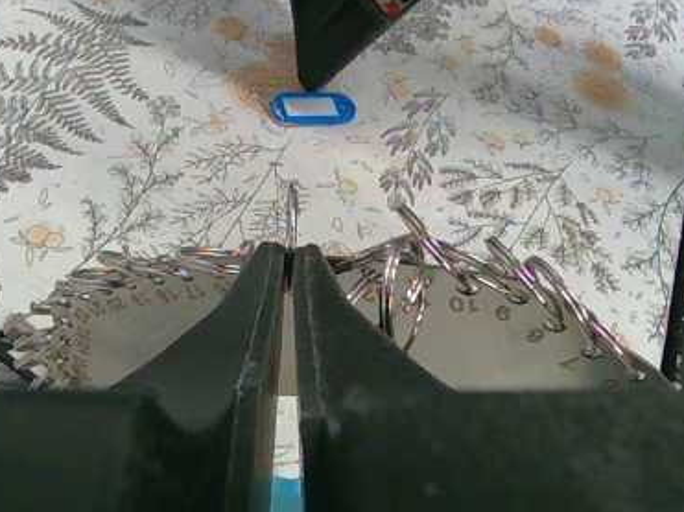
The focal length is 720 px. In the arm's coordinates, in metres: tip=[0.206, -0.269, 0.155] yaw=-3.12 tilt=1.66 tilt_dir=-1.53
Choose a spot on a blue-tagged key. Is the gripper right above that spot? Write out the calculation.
Blue-tagged key: pixel (321, 107)
Going straight down, the gripper lands at: (210, 506)
Offset right in the picture ≈ 0.041 m
Offset up in the picture ≈ 0.209 m
Picture right, in the arm's axes = (cos(yaw), sin(yaw)) = (cos(-3.12), sin(-3.12)) = (-1.000, -0.022)
Picture up, in the arm's axes = (-sin(yaw), cos(yaw)) = (0.022, -1.000)
Move = offset right × picture right + offset up × picture up = 0.041 × (-1.000, -0.022) + 0.209 × (0.022, -1.000) = (-0.036, -0.210) m
Goal = tip + move = (0.206, -0.269) + (-0.036, -0.210) = (0.170, -0.479) m
Length of the move = √((-0.036)² + (-0.210)²) = 0.213 m
Lined up (within 0.02 m)? 0.213 ≥ 0.02, so no
